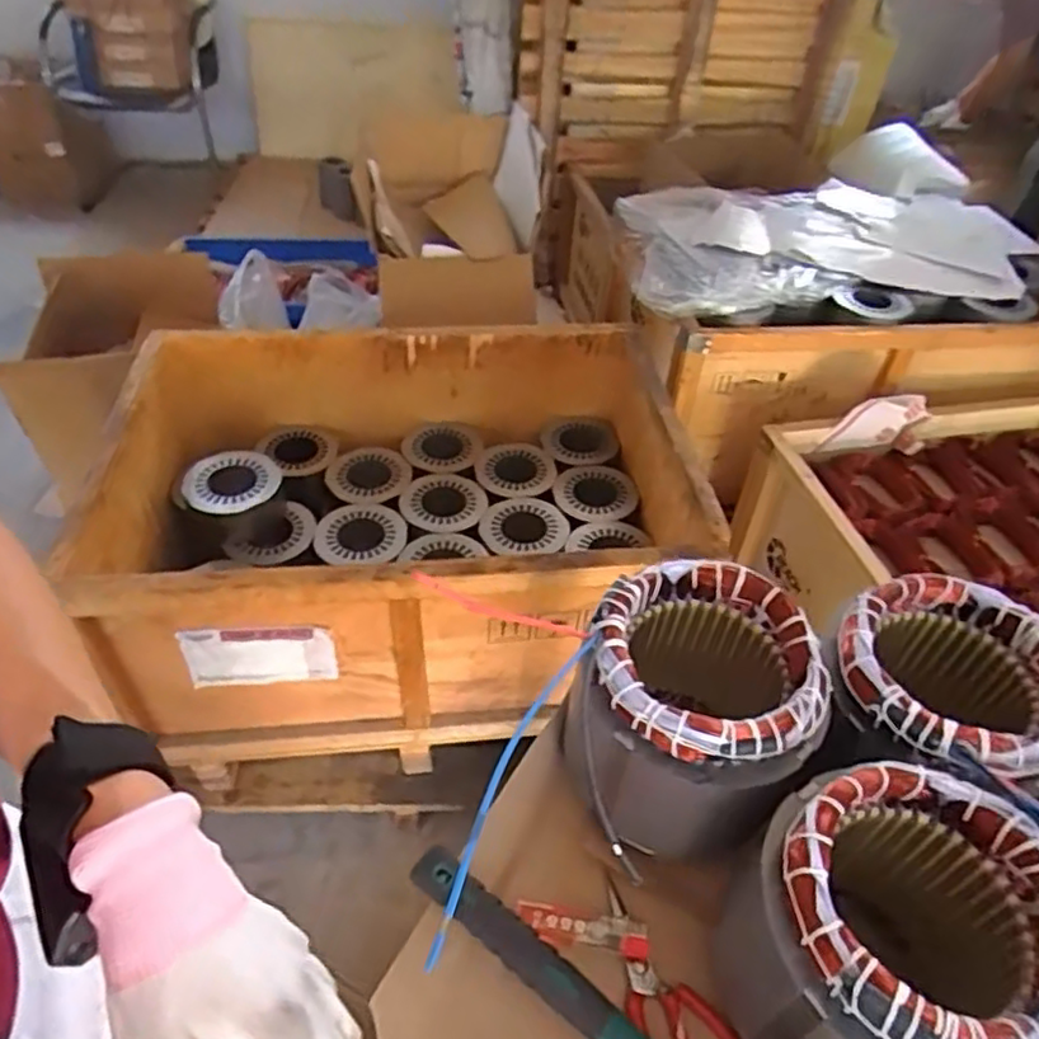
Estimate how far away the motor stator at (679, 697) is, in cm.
52.0
